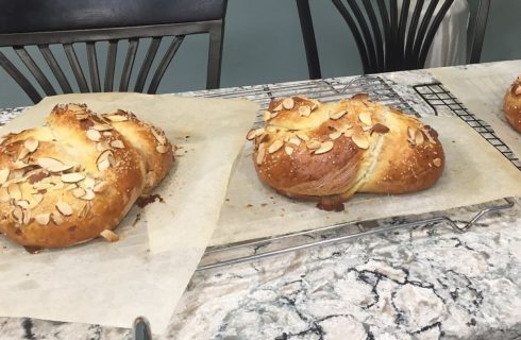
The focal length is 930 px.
Pick the nearer of the chair backrest slat at (165,63) and the golden brown bread loaf at (342,150).
Answer: the golden brown bread loaf
Tell me the distance from the viewpoint to point (314,88). Answer in cm. Roughly is fine.
Answer: approx. 147 cm
From this vantage point, how far off is point (405,266), in cm? Roughly is fine.
Answer: approx. 110 cm
How long would a straight line from the golden brown bread loaf at (342,150) to the chair backrest slat at (165,63) be, in cm? Roughly is fine.
Answer: approx. 54 cm
I want to know how far point (220,244) is from the camera. Answer in cm. Roughly is fine.
Answer: approx. 111 cm
Checking: how far is point (341,226) from my camera right now, in cm? Roughly is fine.
Answer: approx. 115 cm
Length of the straight line joining point (341,226) and point (314,88), in cm? Roughly is fine.
Answer: approx. 38 cm
